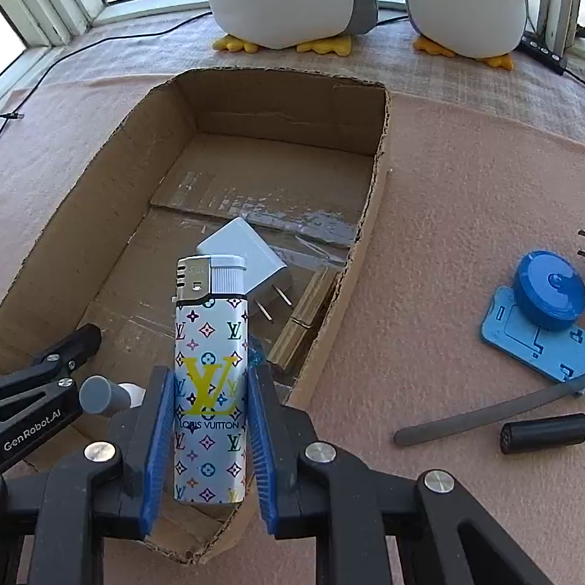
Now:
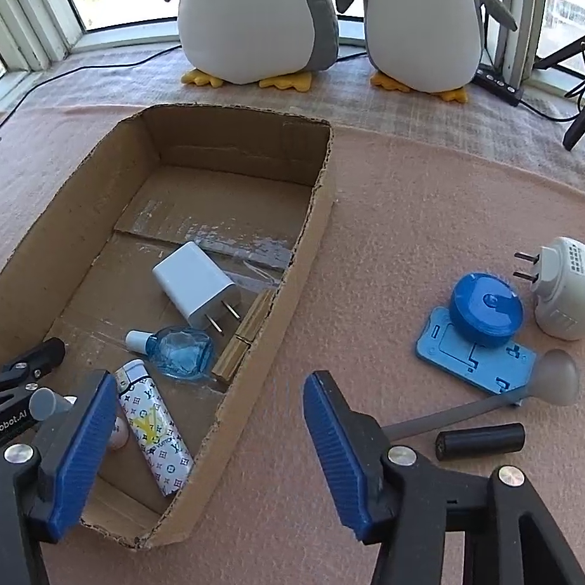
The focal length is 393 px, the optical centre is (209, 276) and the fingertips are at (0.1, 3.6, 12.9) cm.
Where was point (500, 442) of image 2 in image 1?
[563, 434]
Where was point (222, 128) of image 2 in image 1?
[265, 92]
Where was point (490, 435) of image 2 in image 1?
[553, 426]
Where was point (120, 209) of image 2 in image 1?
[156, 182]
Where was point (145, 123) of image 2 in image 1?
[180, 89]
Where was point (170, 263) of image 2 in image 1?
[216, 241]
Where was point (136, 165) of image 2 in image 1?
[172, 134]
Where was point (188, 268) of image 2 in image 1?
[236, 247]
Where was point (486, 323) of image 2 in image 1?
[551, 304]
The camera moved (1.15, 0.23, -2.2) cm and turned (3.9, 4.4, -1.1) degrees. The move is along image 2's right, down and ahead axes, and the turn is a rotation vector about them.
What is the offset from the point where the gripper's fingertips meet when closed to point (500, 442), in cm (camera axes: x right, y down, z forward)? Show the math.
In image 1: (563, 434)
Lens distortion: too large to triangulate
Depth by eye: about 15.0 cm
Right of the camera: about 15.3 cm
Down from the camera: about 8.8 cm
From the fingertips = (right, down, depth) - fingertips = (15.3, 8.8, 15.0) - (0.1, 3.6, 12.9) = (15.2, 5.2, 2.1) cm
Between the fingers? no
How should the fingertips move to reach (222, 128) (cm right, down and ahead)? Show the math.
In image 1: (265, 92)
Lens distortion: too large to triangulate
Depth by eye: about 27.9 cm
Right of the camera: about 1.0 cm
Down from the camera: about -11.1 cm
From the fingertips = (right, down, depth) - fingertips = (1.0, -11.1, 27.9) - (0.1, 3.6, 12.9) = (0.9, -14.7, 15.0) cm
Between the fingers? no
